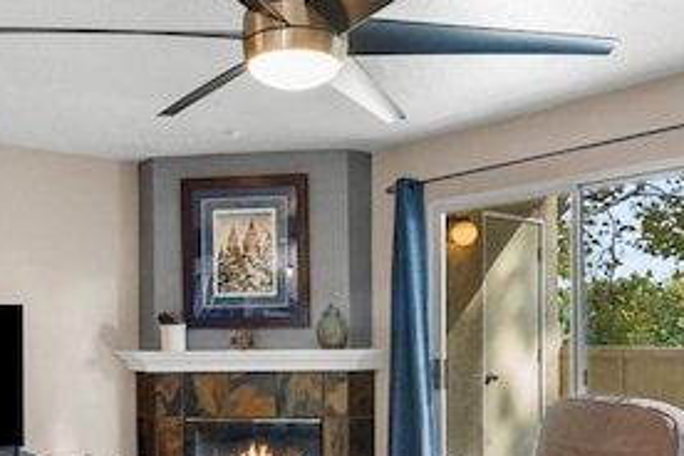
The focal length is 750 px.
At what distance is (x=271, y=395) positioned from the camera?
14.9ft

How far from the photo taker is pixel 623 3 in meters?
2.84

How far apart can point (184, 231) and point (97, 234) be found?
57 centimetres

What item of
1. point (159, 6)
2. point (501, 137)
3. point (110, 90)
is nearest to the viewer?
point (159, 6)

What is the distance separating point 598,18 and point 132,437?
11.8ft

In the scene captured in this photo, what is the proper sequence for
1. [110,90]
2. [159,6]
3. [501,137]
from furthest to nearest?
[501,137]
[110,90]
[159,6]

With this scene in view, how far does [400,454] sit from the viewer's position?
14.2 feet

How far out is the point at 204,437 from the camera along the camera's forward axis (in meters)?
4.59

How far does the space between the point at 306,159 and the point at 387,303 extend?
105 cm

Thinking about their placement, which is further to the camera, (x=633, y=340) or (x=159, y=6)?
(x=633, y=340)

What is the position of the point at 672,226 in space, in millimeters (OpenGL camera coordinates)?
(1556, -20, -3823)

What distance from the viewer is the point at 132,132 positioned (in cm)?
421

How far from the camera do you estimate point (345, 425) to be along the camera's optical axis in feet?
14.9

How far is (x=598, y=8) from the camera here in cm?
286

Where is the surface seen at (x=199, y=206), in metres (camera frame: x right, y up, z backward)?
(-0.93, 0.12, -4.77)

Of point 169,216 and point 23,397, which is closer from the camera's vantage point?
point 23,397

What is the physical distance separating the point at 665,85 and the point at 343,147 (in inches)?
72.8

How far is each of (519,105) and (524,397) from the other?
5.93ft

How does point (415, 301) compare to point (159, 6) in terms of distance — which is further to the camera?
point (415, 301)

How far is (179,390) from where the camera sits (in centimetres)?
457

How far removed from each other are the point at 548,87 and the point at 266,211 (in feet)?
6.02

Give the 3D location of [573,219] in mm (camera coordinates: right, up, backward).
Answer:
(1175, 20, -4082)

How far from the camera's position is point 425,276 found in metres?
4.54
